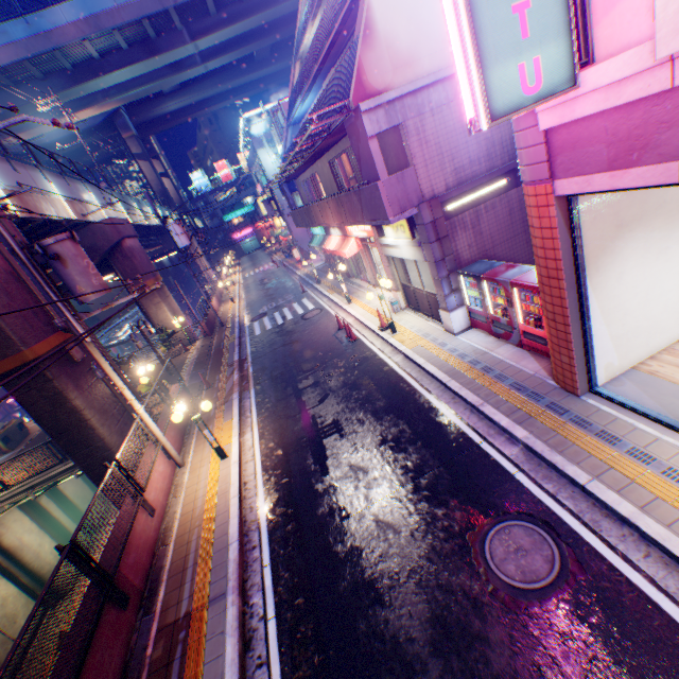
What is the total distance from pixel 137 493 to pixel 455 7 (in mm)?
10568

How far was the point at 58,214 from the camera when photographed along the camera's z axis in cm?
1627

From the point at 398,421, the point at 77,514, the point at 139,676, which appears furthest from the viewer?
the point at 77,514

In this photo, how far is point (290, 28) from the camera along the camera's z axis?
3891cm

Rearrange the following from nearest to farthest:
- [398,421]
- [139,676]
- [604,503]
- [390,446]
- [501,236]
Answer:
1. [604,503]
2. [139,676]
3. [390,446]
4. [398,421]
5. [501,236]

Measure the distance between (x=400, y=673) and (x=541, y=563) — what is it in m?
2.55

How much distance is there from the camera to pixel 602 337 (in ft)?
22.7

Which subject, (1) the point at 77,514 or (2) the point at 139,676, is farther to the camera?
(1) the point at 77,514

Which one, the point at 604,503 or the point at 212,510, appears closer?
the point at 604,503

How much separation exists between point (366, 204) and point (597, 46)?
281 inches

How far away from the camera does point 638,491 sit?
525 centimetres

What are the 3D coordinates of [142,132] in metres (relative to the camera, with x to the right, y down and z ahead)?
(-31.21, -32.90, 53.84)

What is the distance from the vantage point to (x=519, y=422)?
7.27 meters

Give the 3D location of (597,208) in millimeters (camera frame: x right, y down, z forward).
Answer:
(4536, -2301, 5961)

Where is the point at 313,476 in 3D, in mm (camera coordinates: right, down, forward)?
(-653, 3449, 8523)

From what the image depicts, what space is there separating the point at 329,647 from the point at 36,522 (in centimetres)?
1865

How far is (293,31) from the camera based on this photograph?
39812mm

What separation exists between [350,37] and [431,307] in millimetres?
10979

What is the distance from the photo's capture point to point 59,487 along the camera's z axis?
1852 centimetres

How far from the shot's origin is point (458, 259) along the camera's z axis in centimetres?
1078

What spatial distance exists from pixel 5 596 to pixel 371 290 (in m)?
21.6

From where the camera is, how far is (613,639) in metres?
4.15

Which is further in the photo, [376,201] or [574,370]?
[376,201]
